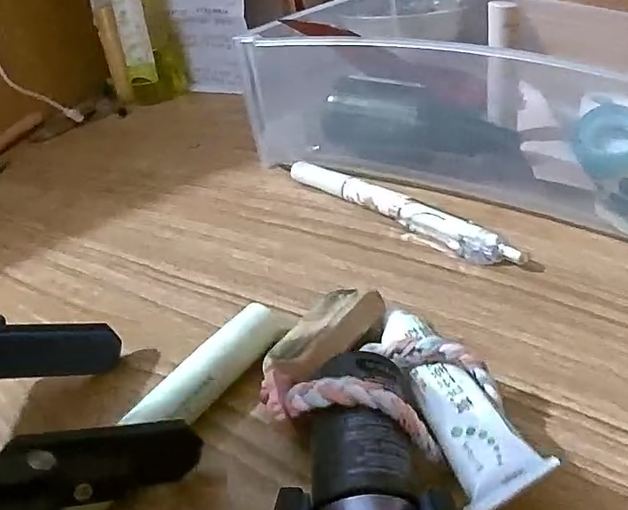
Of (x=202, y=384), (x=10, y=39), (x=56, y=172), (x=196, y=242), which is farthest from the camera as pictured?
(x=10, y=39)

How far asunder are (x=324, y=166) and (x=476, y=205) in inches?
3.46

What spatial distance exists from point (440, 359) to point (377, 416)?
0.03 m

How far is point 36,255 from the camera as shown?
0.28 metres

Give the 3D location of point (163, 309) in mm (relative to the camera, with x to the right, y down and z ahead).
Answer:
(-62, 21, 218)

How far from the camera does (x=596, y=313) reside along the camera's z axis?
6.93 inches

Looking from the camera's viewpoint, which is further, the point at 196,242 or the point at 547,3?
the point at 547,3

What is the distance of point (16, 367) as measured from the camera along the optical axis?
0.17m

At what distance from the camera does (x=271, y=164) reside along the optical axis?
0.31 metres

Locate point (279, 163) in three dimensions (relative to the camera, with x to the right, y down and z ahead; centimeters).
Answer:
(-2.0, -5.2, 30.9)

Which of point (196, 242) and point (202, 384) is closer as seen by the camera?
point (202, 384)

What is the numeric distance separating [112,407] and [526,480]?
13.8 centimetres

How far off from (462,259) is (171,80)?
0.36 metres

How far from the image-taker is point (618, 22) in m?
0.28

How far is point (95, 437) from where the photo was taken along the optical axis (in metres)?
0.12

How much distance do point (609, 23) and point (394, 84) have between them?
17.0 cm

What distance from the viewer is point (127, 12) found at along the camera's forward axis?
0.43 metres

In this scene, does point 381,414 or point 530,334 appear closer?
point 381,414

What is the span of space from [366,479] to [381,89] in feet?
0.60

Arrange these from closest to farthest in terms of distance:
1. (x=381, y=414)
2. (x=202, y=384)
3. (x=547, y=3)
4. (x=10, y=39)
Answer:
(x=381, y=414), (x=202, y=384), (x=547, y=3), (x=10, y=39)

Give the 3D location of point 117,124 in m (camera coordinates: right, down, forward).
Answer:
(-0.173, -0.122, 0.456)

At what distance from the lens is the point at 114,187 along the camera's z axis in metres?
0.34

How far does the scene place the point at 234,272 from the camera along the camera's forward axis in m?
0.23
